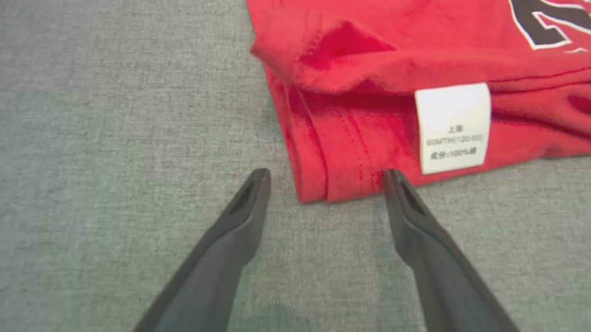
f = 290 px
Input: So how far away from us is the white care label at (x=452, y=128) in this picture? (in centimetres)
Output: 9.8 centimetres
Input: Compare the depth of the spot at pixel (x=127, y=155) and the spot at pixel (x=448, y=267); which is closer to the camera?
Output: the spot at pixel (x=448, y=267)
Input: how far apart the spot at pixel (x=127, y=155) and the white care label at (x=452, y=128)
(in centimetres)
Output: 12.2 centimetres
Input: what is distance of the spot at pixel (x=303, y=141) to the camera
(in centimetres)
Output: 10.6 centimetres
Input: how far away is the spot at pixel (x=441, y=204) from the camera in this shot
(in centimetres)
Output: 10.8 centimetres
Input: How far away from the viewer does the spot at pixel (x=233, y=164) sit? (in centimetres)
Output: 11.2 centimetres
Input: Compute the norm of the vector from the spot at pixel (x=448, y=267) to the spot at pixel (x=124, y=282). (in centimetres)
Output: 10.0 centimetres
Input: Guess how far the spot at pixel (x=383, y=198) is from the lens. (in centimetres)
Output: 10.8 centimetres
